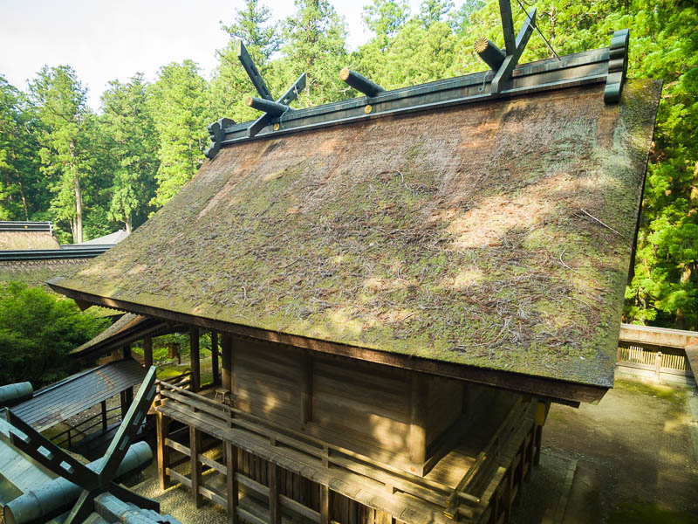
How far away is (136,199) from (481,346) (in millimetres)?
36721

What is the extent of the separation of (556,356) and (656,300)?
13888mm

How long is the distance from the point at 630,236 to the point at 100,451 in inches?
394

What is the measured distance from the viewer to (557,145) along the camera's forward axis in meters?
4.42

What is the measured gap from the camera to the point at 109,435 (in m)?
8.31

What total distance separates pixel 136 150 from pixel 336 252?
37.4m

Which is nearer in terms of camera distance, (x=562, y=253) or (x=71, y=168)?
(x=562, y=253)

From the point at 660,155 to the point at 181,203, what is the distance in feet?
51.1

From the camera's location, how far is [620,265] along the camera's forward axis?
301 cm

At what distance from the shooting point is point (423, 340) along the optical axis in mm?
3049

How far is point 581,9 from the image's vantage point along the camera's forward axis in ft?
44.0

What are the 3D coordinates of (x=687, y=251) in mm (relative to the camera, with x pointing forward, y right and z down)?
(10586, 9938, -321)

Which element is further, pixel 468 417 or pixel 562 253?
pixel 468 417

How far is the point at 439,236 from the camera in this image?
13.2 feet

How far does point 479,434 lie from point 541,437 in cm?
424

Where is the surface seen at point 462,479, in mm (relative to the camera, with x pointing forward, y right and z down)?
(3656, 1156, 2210)

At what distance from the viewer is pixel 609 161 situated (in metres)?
3.91

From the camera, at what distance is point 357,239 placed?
4.54 metres

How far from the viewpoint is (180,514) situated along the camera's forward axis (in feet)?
21.4

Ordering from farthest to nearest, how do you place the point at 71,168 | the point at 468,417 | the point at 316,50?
1. the point at 71,168
2. the point at 316,50
3. the point at 468,417

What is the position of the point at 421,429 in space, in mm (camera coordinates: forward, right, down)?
(4297, 869, 1993)

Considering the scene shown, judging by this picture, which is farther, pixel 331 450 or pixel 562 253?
pixel 331 450

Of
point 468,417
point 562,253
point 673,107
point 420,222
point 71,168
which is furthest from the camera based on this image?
point 71,168
